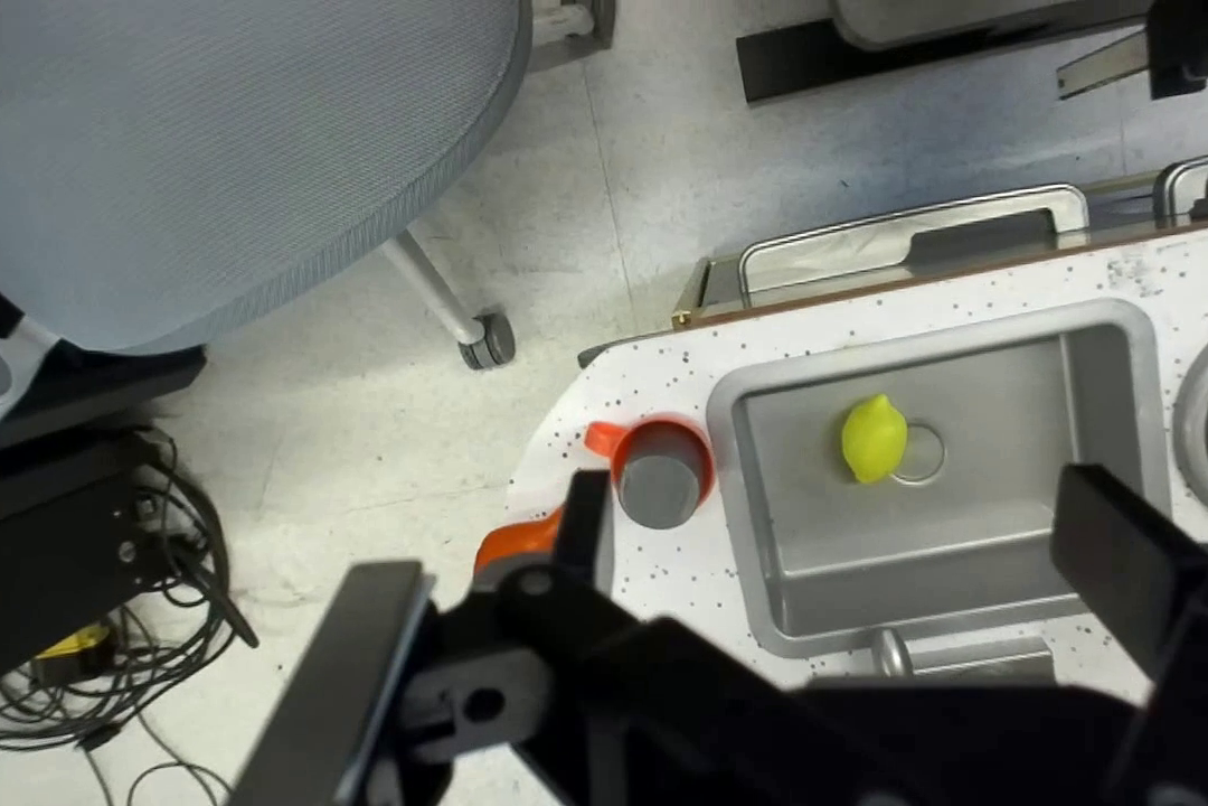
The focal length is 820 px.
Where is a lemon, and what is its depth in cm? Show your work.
Position in the image: (876, 429)
Edges: (857, 404), (891, 472)
Size in pixels = √((891 - 857)² + (472 - 404)²) = 76 px
True size ≈ 4.9 cm
Depth = focal length · true size / size in pixels = 820 · 4.9 / 76 = 52.9 cm
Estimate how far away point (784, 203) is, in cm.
98.8
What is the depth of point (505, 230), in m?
1.01
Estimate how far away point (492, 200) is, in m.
1.01
